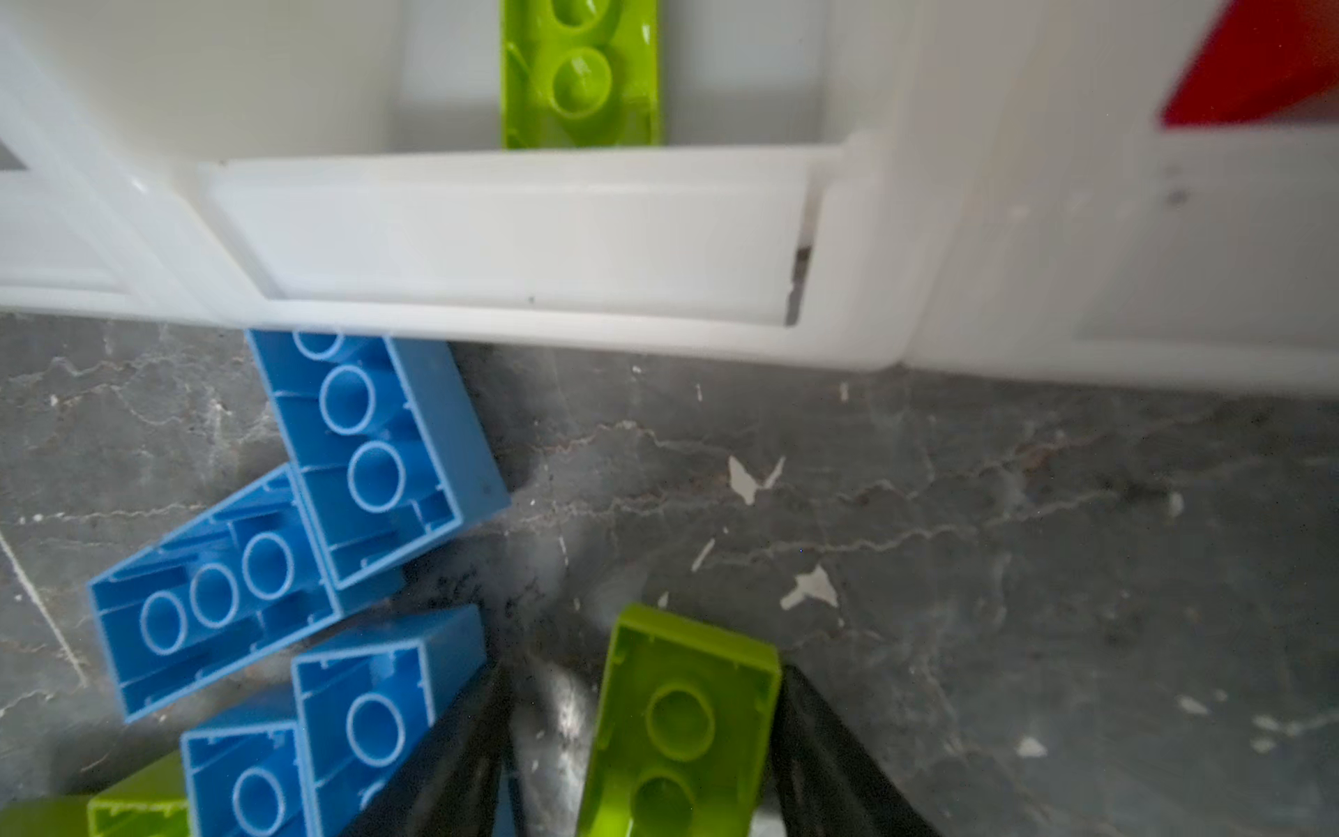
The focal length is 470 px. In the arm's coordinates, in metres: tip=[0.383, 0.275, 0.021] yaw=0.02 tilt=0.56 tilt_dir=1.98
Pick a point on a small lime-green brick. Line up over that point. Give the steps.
Small lime-green brick: pixel (681, 724)
Going straight down, the gripper lands at: (634, 686)
Gap right in the picture ≈ 0.011 m
Gap up in the picture ≈ -0.002 m
Picture right, in the arm's axes = (cos(yaw), sin(yaw)) = (cos(0.02), sin(0.02)) = (1.000, 0.020)
Picture up, in the arm's axes = (-sin(yaw), cos(yaw)) = (-0.020, 1.000)
Move = gap right × picture right + gap up × picture up = 0.011 × (1.000, 0.020) + (-0.002) × (-0.020, 1.000) = (0.011, -0.002) m
Target = tip + move = (0.383, 0.275) + (0.011, -0.002) = (0.394, 0.273) m
Length of the move = √(0.011² + (-0.002)²) = 0.011 m
Lined up already (within 0.02 m)? 0.011 < 0.02, so yes
